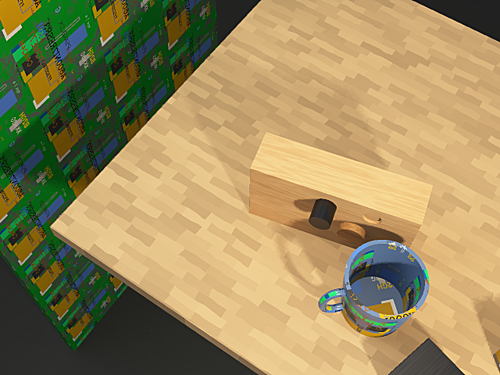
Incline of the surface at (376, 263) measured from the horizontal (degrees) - 85 degrees
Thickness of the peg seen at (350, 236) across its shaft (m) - 0.034 meters
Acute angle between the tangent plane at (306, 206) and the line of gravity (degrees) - 0 degrees
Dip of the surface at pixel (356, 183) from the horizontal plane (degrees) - 0 degrees
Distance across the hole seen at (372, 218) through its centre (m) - 0.023 meters
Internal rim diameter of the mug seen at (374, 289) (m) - 0.086 meters
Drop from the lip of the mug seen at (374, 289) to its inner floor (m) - 0.083 meters
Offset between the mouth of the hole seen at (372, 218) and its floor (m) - 0.004 meters
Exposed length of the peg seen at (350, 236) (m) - 0.010 meters
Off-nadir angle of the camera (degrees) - 30 degrees
